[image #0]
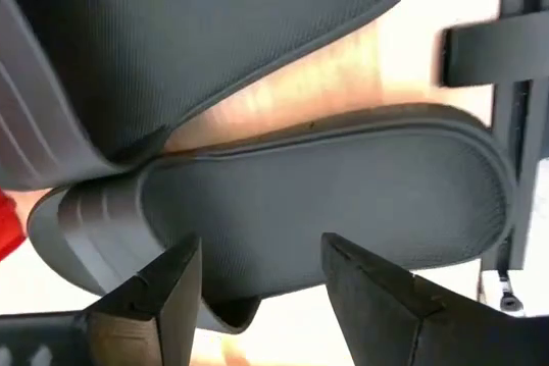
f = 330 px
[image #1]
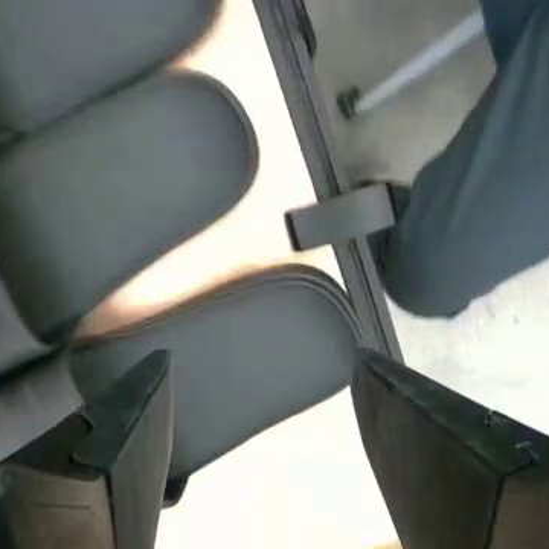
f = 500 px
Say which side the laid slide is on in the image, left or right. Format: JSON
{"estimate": "left"}

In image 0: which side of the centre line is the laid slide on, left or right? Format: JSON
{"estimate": "right"}

